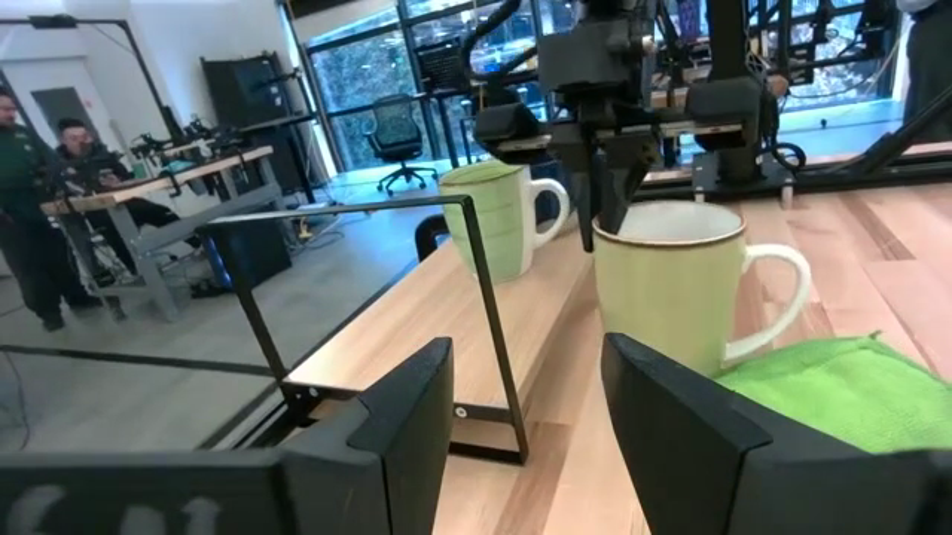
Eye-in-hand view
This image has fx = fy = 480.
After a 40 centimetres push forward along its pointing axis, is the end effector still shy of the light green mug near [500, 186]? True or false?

false

